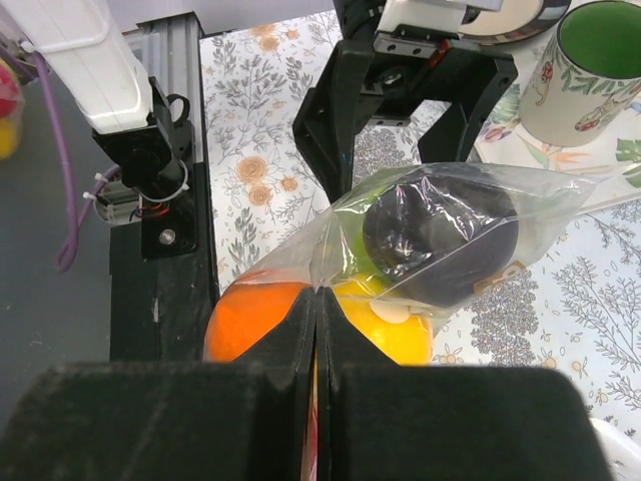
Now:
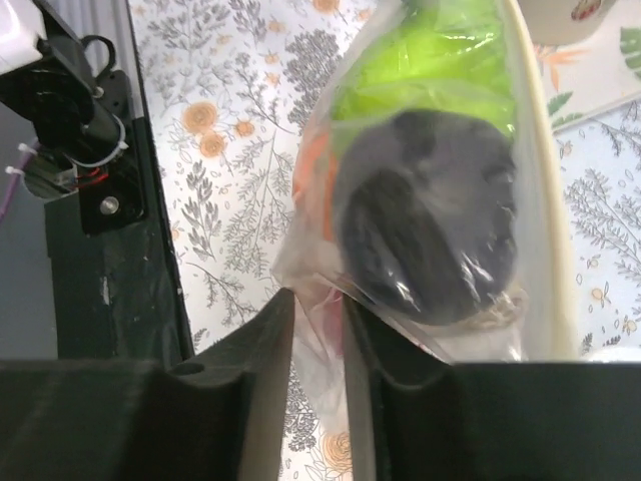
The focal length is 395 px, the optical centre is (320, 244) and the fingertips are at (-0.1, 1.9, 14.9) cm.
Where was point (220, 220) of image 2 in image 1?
[260, 261]
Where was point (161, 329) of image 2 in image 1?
[200, 348]
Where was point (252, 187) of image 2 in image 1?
[291, 236]
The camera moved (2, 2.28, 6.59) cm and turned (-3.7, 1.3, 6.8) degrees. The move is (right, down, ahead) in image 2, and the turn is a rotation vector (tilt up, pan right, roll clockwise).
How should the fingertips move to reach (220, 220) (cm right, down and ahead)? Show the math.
In image 1: (260, 261)
Lens distortion: small
Without the rotation = (260, 261) rotated by (3.7, -1.3, -6.8) degrees = (252, 243)
Shift in x = 252 − 220 = 32 px
Pixels from centre = 252 − 320 = -68 px
Depth = (focal length × move right − pixels from centre × move ahead) ÷ shift = (395 × 2 − (-68) × 6.59) ÷ 32 = (790 − (-448.12)) ÷ 32 = 1238.12 ÷ 32 = 38.7 cm
Right of the camera = (x − centre x) × depth ÷ focal length = (220 − 320) × 38.7 ÷ 395 = -9.8 cm
Down from the camera = (y − centre y) × depth ÷ focal length = (220 − 244) × 38.7 ÷ 395 = -2.4 cm
Offset = (right, down, depth) − fingertips = (-9.8, -2.4, 38.7) − (-0.1, 1.9, 14.9) = (-9.7, -4.3, 23.8) cm
Between the fingers? no
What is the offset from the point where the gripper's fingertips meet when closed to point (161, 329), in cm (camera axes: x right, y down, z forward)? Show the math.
In image 1: (200, 348)
Lens distortion: small
Without the rotation = (200, 348) rotated by (3.7, -1.3, -6.8) degrees = (204, 336)
Shift in x = 204 − 161 = 43 px
Pixels from centre = 204 − 320 = -116 px
Depth = (focal length × move right − pixels from centre × move ahead) ÷ shift = (395 × 2 − (-116) × 6.59) ÷ 43 = (790 − (-764.44)) ÷ 43 = 1554.44 ÷ 43 = 36.1 cm
Right of the camera = (x − centre x) × depth ÷ focal length = (161 − 320) × 36.1 ÷ 395 = -14.5 cm
Down from the camera = (y − centre y) × depth ÷ focal length = (329 − 244) × 36.1 ÷ 395 = 7.8 cm
Offset = (right, down, depth) − fingertips = (-14.5, 7.8, 36.1) − (-0.1, 1.9, 14.9) = (-14.4, 5.9, 21.2) cm
Between the fingers? no
